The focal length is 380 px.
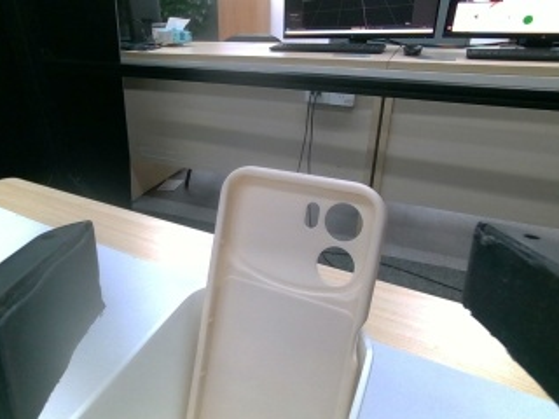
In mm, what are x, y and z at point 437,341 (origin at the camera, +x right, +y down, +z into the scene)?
(128, 108, 322)

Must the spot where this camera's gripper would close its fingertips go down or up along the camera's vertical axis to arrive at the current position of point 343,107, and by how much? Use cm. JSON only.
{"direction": "up", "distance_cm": 35.3}

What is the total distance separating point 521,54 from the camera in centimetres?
119.0

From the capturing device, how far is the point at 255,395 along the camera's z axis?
0.201 meters

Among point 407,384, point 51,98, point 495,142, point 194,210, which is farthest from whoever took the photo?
point 194,210

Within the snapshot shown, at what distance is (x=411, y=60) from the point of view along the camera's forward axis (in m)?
1.210

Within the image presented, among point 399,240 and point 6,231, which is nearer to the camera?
point 6,231

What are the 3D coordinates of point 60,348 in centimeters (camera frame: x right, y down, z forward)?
(-4.2, 2.7, 6.9)

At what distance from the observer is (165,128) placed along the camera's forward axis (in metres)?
1.642

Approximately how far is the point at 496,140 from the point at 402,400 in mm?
1159

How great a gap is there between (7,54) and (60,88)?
0.232 metres

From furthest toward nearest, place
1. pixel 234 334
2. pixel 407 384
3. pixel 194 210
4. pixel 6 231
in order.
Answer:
pixel 194 210 → pixel 6 231 → pixel 407 384 → pixel 234 334

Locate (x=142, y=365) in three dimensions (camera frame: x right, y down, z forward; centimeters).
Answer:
(-6.2, 7.1, 16.6)

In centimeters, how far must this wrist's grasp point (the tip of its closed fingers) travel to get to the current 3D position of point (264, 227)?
8.1

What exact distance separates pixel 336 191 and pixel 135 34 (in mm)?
1982

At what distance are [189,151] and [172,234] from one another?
125.5 centimetres

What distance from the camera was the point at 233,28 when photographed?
3.980m

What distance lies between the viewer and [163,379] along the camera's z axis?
0.606ft

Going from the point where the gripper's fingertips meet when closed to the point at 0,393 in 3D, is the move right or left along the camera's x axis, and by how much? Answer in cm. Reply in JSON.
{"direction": "left", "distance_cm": 4.1}

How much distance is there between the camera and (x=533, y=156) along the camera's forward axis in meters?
1.189

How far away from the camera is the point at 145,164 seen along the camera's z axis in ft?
6.212

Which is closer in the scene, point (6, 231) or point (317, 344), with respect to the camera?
point (317, 344)

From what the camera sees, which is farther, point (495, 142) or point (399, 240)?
point (399, 240)

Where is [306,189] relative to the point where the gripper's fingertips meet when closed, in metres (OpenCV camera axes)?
(0.014, -0.016, 0.073)

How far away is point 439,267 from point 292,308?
149.0 cm

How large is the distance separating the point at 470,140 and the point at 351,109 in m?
0.379

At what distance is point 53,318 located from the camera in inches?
2.63
